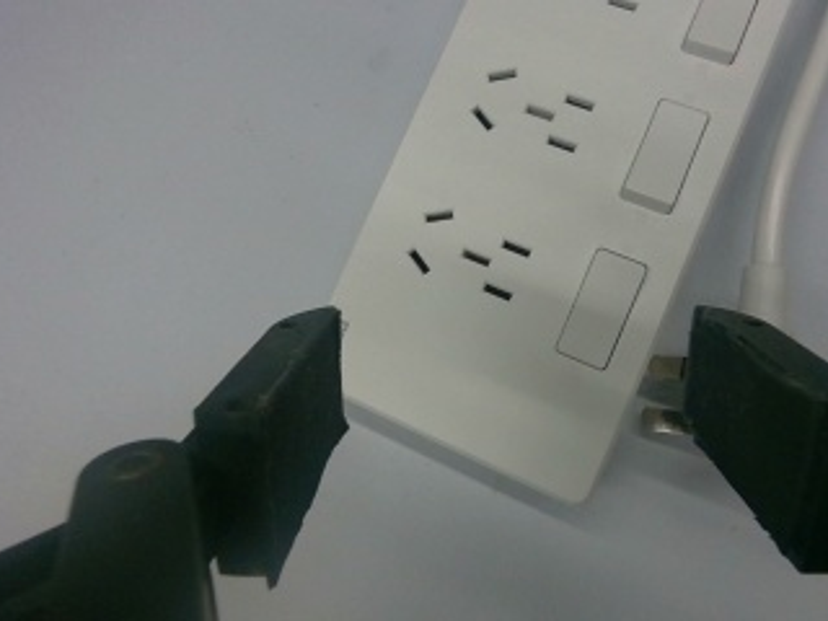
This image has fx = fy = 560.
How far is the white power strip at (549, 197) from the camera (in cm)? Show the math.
Real span ≈ 8.3 cm
Endpoints: (407, 139), (687, 254)
Span in pixels = √((687 − 407)² + (254 − 139)²) = 303 px
Distance from the camera = focal length × real span ÷ span in pixels = 560 × 8.3 ÷ 303 = 15.3 cm
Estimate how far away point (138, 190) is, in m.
0.202
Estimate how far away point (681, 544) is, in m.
0.157
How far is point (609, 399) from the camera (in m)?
0.142
